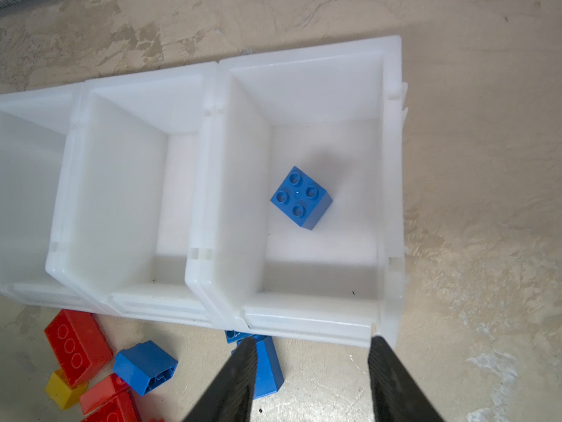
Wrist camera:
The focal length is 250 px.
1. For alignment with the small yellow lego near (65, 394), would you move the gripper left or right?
Left, as far as I can tell.
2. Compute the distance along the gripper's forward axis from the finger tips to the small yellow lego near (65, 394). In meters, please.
0.083 meters forward.
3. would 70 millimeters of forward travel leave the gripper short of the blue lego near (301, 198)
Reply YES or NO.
YES
